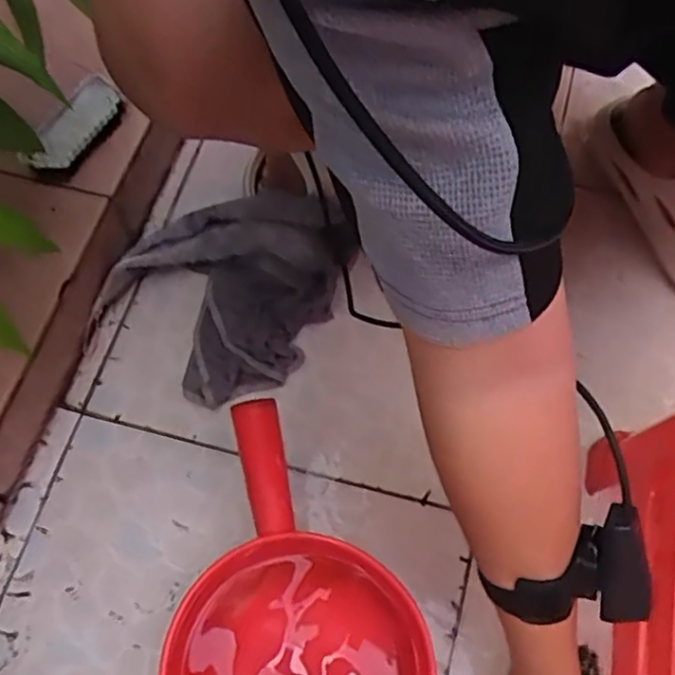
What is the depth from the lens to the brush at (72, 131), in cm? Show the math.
Edges: (113, 87), (36, 172)
Physical size parallel to the image plane ≈ 11.2 cm
Apparent size = √((113 − 36)² + (172 − 87)²) = 115 px
Focal length ≈ 690 px
Depth = focal length × physical size ÷ apparent size = 690 × 11.2 ÷ 115 = 67.2 cm
